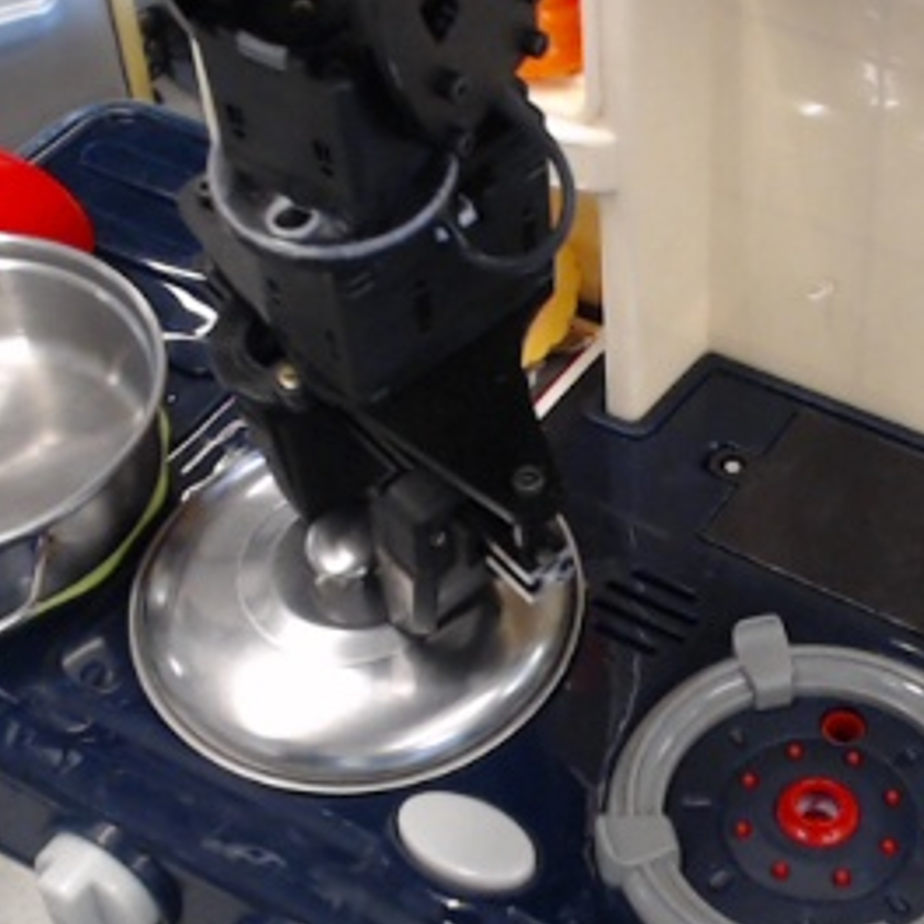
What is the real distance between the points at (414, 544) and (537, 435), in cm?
3.3
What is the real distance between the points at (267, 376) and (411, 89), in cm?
10.7
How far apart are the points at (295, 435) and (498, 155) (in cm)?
9.6
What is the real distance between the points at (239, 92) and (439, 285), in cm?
5.4
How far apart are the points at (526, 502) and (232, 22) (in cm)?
9.5
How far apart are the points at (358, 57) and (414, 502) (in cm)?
9.5
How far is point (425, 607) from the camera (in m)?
0.407
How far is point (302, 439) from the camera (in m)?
0.427
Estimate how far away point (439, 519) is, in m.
0.379
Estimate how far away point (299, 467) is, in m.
0.433
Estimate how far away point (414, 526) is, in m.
0.380
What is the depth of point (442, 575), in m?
0.391
